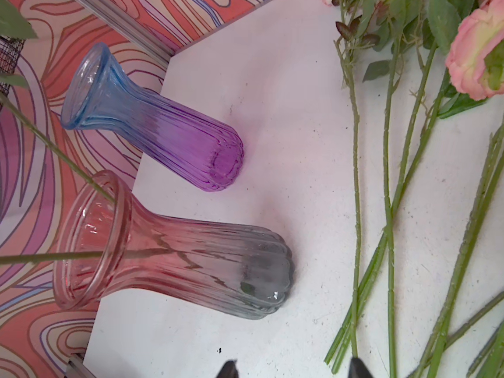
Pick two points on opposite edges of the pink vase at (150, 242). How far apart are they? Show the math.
Physical size ≈ 21.9 cm
Edge pixels: (59, 238), (289, 250)
Size in the image = sqrt((289 - 59)^2 + (250 - 238)^2) = 230 px
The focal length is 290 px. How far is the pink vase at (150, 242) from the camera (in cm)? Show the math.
Depth = focal length * physical size / size in the image = 290 * 21.9 / 230 = 27.6 cm
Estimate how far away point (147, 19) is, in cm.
71.9
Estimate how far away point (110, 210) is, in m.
0.251
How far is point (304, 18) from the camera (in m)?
0.480
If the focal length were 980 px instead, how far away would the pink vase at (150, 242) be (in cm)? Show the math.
Depth = focal length * physical size / size in the image = 980 * 21.9 / 230 = 93.3 cm
